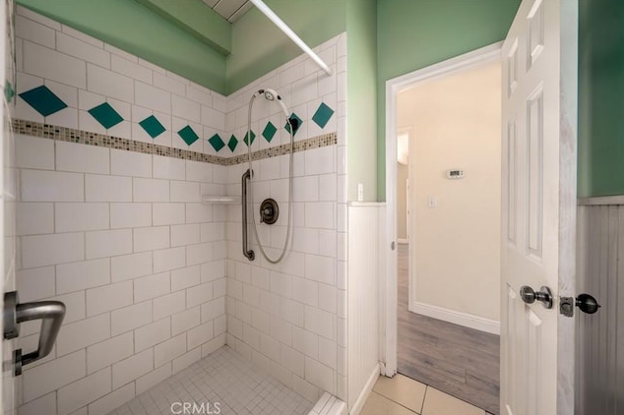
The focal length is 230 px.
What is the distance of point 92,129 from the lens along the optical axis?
120 centimetres

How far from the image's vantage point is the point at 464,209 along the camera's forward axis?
2.20 meters

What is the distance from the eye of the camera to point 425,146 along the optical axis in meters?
2.40

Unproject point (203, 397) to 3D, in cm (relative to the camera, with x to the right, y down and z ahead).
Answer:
(-62, 109, 133)

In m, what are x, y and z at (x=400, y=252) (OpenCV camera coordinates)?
(2.05, 1.04, 5.43)

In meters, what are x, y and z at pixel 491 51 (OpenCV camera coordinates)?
(0.92, -0.80, 1.20)

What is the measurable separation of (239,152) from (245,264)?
32.0 inches

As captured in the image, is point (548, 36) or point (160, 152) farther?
point (160, 152)

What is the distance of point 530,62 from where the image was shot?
85 centimetres

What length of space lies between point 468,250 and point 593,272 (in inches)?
52.8

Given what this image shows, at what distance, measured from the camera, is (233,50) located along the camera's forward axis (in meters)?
1.78

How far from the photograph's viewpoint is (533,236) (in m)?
0.82

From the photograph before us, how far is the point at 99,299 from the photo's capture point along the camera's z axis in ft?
3.99

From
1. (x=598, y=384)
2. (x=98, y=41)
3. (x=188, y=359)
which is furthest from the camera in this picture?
(x=188, y=359)

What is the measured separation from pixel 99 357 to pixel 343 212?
4.84ft

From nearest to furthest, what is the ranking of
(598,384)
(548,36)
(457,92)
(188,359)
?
(548,36) < (598,384) < (188,359) < (457,92)

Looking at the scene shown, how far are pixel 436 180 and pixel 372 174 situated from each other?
1193 mm

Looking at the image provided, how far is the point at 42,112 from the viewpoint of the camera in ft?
3.50

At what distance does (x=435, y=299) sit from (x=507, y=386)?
51.8 inches

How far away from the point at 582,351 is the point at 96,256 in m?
2.24

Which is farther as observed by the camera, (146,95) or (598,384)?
(146,95)

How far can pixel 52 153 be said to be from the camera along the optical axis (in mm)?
1084

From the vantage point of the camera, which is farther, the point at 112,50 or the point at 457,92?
the point at 457,92
